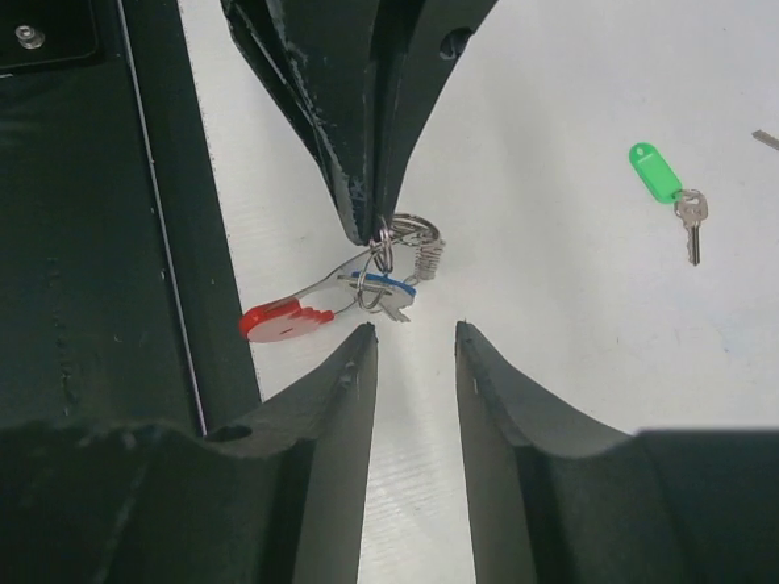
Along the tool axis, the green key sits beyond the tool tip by 0.204 metres.
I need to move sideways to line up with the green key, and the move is 0.162 metres to the right.
